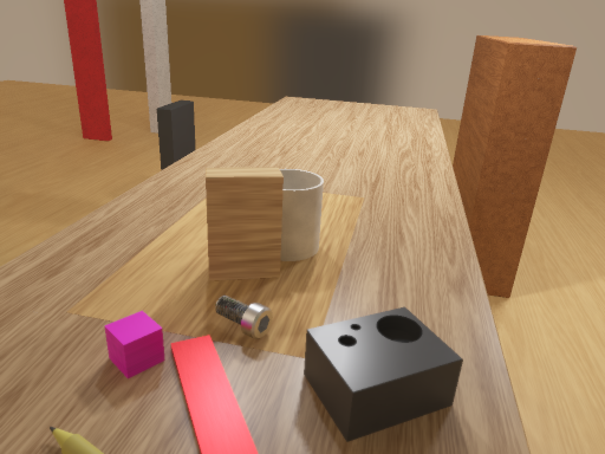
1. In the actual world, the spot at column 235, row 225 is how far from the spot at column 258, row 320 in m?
0.12
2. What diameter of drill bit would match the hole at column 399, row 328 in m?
0.04
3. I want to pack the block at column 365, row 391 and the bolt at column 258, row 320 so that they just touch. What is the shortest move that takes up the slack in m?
0.06
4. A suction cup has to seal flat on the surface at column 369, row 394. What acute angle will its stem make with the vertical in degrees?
89
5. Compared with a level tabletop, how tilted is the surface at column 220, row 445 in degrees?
0
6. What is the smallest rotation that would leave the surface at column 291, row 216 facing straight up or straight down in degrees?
90
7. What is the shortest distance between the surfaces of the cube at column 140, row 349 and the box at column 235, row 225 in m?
0.12
